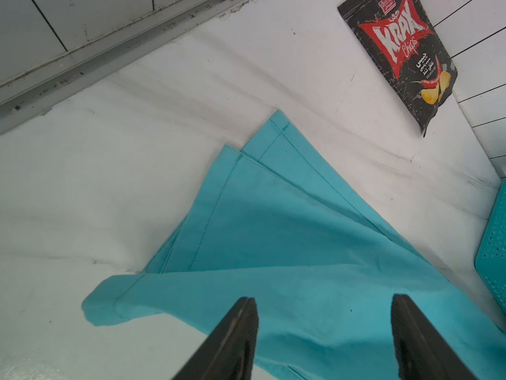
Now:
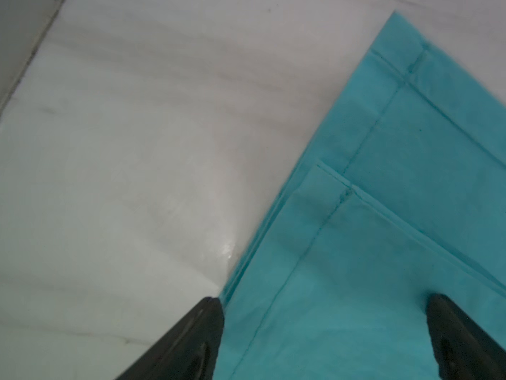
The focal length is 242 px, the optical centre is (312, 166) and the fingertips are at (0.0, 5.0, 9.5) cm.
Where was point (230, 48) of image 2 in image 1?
[204, 107]
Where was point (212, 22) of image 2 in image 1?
[198, 95]
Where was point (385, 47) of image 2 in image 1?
[275, 119]
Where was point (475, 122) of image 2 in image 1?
[305, 153]
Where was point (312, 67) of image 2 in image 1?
[241, 122]
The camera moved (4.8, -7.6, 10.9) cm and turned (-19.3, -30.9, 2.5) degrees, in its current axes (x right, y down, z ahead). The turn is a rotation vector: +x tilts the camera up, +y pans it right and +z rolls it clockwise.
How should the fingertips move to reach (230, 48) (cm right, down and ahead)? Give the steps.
Same point in image 1: (204, 107)
Lens distortion: small
Corrected for the turn = (204, 107) rotated by (19.3, 30.9, -2.5) degrees = (333, 20)
Shift in x = 333 - 230 = 103 px
Pixels from centre = 333 - 312 = 21 px
Depth = (focal length · move right - pixels from centre · move ahead) / shift = (242 · 4.8 - 21 · 10.9) / 103 = (1161.6 - 228.9) / 103 = 932.7 / 103 = 9.1 cm
Right of the camera ≈ -3.1 cm
Down from the camera ≈ -4.1 cm
From the fingertips = (right, down, depth) - fingertips = (-3.1, -4.1, 9.1) - (0.0, 5.0, 9.5) = (-3.1, -9.1, -0.4) cm
Would the fingertips close on that exact spot? no
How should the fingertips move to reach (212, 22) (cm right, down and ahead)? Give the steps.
Same point in image 1: (198, 95)
Lens distortion: small
Corrected for the turn = (198, 95) rotated by (19.3, 30.9, -2.5) degrees = (326, 8)
Shift in x = 326 - 212 = 114 px
Pixels from centre = 326 - 312 = 14 px
Depth = (focal length · move right - pixels from centre · move ahead) / shift = (242 · 4.8 - 14 · 10.9) / 114 = (1161.6 - 152.6) / 114 = 1009 / 114 = 8.9 cm
Right of the camera ≈ -3.7 cm
Down from the camera ≈ -5.0 cm
From the fingertips = (right, down, depth) - fingertips = (-3.7, -5.0, 8.9) - (0.0, 5.0, 9.5) = (-3.7, -10.0, -0.6) cm
Would the fingertips close on that exact spot? no
